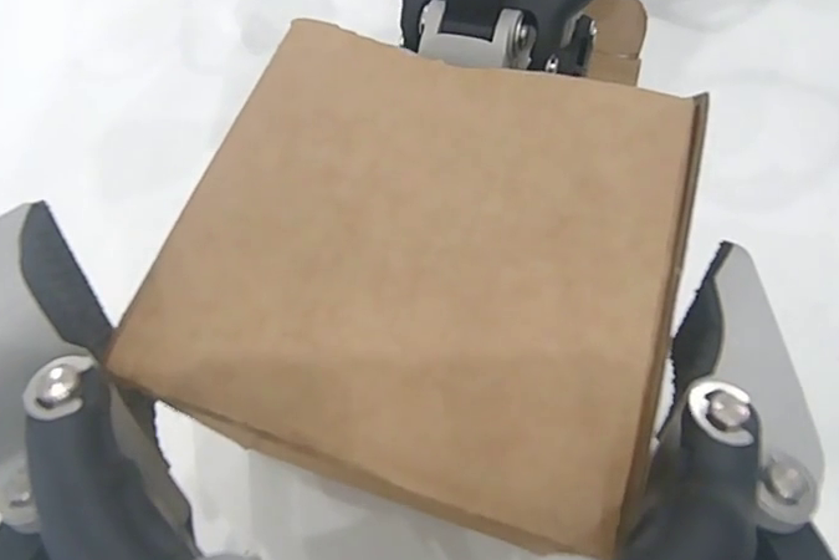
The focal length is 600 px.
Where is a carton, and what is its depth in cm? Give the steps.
Location: (419, 285)
Endpoints: (169, 234), (667, 333)
Span in pixels = √((667 − 169)² + (333 − 234)²) = 508 px
Actual span ≈ 8.1 cm
Depth = focal length × actual span ÷ span in pixels = 600 × 8.1 ÷ 508 = 9.6 cm
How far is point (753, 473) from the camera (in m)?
0.07
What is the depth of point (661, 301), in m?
0.09
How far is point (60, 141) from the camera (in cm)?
22.0
